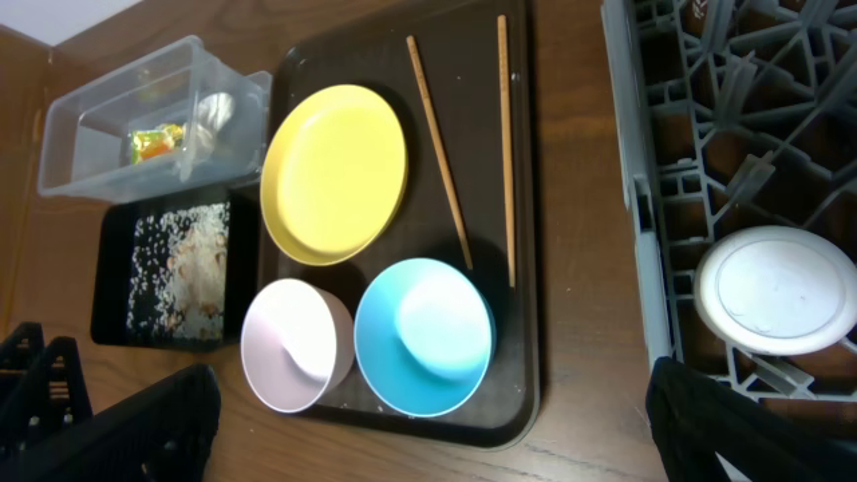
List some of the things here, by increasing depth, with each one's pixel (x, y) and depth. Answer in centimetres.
- white round lid: [766, 289]; 19.3 cm
- gray plastic dish rack: [731, 115]; 26.8 cm
- blue bowl: [425, 335]; 37.8 cm
- pink cup: [297, 342]; 43.2 cm
- yellow bowl: [334, 174]; 45.0 cm
- clear plastic container: [222, 111]; 46.6 cm
- yellow candy wrapper: [146, 145]; 60.0 cm

